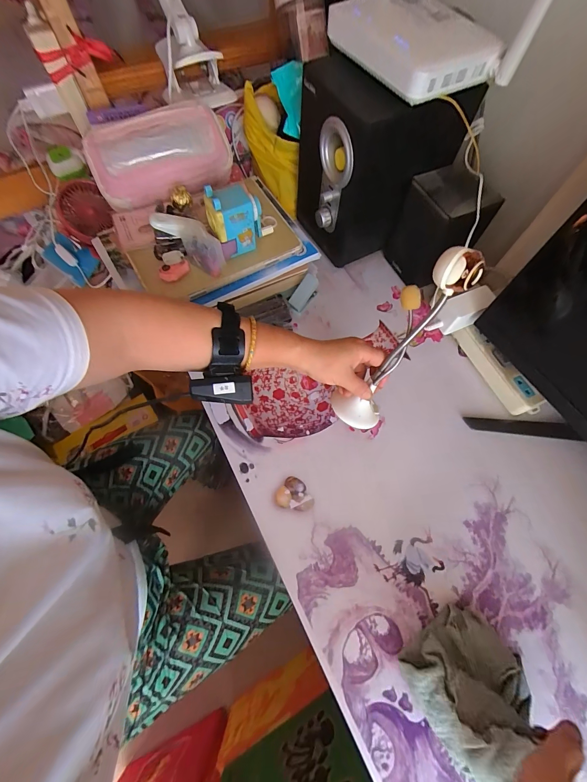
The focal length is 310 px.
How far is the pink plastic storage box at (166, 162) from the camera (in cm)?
49.0
